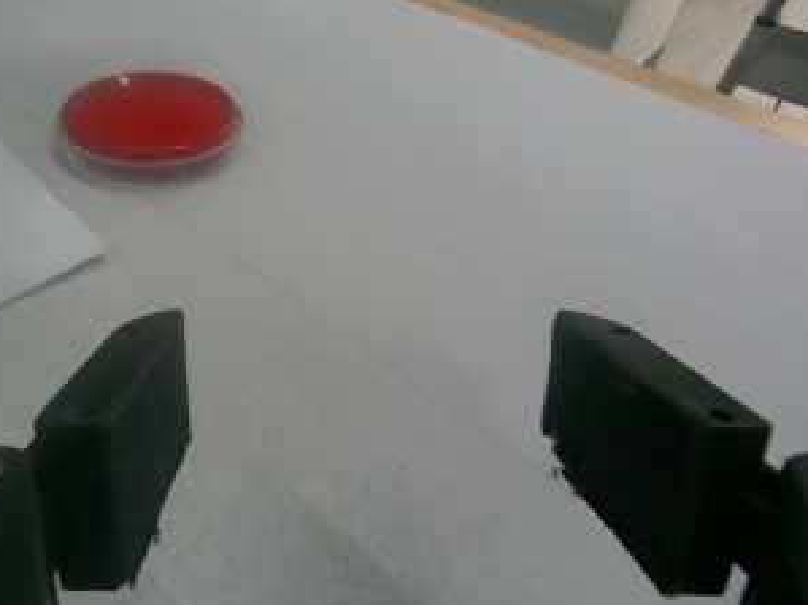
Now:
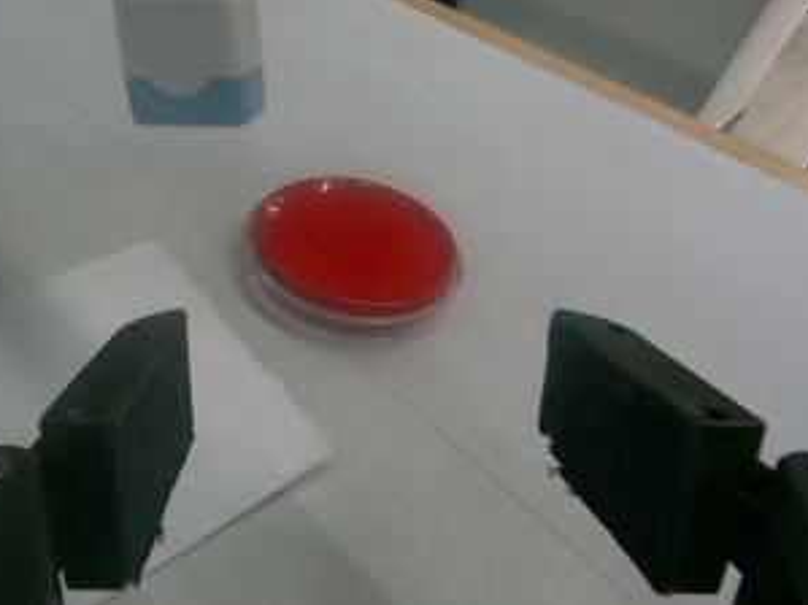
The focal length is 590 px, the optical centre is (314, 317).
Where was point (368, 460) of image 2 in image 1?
[142, 258]
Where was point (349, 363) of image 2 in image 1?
[140, 200]
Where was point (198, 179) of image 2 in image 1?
[35, 89]
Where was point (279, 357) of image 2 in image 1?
[82, 201]
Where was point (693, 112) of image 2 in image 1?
[604, 47]
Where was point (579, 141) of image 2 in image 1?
[392, 41]
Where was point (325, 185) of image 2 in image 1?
[133, 77]
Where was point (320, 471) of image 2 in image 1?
[100, 266]
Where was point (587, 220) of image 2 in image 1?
[380, 95]
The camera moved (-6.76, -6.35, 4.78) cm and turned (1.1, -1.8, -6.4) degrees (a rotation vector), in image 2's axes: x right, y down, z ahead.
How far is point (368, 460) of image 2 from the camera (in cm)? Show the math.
Match in image 1: (142, 258)
Lens distortion: small
With the camera's turn undone = (142, 258) rotated by (-1.1, 1.8, 6.4) degrees = (169, 252)
Disparity in y = 252 - 460 = -208 px
Pixels from centre = 252 - 317 = -65 px
Depth = (focal length * move down - pixels from centre * move ahead) / disparity = (590 * (-6.35) - (-65) * 4.78) / (-208) = (-3746.5 - (-310.7)) / (-208) = -3435.8 / (-208) = 16.5 cm
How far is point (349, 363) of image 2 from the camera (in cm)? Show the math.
Match in image 1: (140, 200)
Lens distortion: small
With the camera's turn undone = (140, 200) rotated by (-1.1, 1.8, 6.4) degrees = (174, 195)
Disparity in x = 174 - 349 = -175 px
Pixels from centre = 174 - 314 = -140 px
Depth = (focal length * move right - pixels from centre * move ahead) / disparity = (590 * (-6.76) - (-140) * 4.78) / (-175) = (-3988.4 - (-669.2)) / (-175) = -3319.2 / (-175) = 19.0 cm
